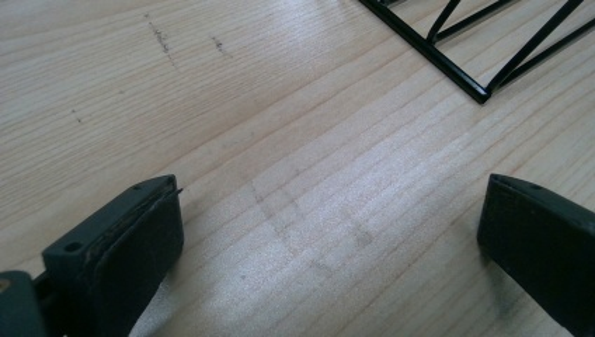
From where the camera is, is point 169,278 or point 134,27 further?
point 134,27

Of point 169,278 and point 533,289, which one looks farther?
point 169,278

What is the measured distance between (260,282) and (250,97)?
7.1 cm

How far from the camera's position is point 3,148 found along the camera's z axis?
115mm

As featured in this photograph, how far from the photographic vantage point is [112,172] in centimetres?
11.0

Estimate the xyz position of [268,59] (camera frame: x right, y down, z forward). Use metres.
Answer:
(-0.013, -0.047, 0.132)

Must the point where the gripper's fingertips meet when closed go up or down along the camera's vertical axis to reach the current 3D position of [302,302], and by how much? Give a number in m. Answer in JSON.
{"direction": "down", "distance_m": 0.033}

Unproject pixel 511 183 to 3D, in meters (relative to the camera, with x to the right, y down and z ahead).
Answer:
(0.053, 0.004, 0.074)

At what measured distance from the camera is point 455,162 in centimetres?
11.0

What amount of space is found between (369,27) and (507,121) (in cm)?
7.1

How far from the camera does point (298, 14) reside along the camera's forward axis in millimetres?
144

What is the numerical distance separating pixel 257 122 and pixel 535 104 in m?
0.110

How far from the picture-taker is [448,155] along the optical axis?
0.111 metres

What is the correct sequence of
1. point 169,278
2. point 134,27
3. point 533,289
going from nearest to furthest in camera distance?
1. point 533,289
2. point 169,278
3. point 134,27

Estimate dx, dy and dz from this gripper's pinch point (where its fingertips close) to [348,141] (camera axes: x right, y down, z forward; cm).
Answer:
(0.9, -1.8, 0.1)

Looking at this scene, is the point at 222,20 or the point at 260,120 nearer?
the point at 260,120

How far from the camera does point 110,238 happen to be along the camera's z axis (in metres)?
0.060

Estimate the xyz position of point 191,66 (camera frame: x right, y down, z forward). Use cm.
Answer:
(-4.6, -4.4, 13.1)

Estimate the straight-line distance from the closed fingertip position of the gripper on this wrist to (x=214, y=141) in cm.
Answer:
4.5

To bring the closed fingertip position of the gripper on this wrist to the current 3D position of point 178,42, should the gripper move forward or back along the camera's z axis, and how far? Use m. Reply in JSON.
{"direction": "forward", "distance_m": 0.023}

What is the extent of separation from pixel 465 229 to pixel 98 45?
0.550ft

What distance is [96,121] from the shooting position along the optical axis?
0.119 metres

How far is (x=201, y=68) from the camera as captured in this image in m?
0.130

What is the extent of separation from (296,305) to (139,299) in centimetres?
4.3

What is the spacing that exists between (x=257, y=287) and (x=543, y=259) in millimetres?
73

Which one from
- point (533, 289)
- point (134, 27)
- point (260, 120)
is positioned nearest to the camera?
point (533, 289)

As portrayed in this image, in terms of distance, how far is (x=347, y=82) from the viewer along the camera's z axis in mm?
126
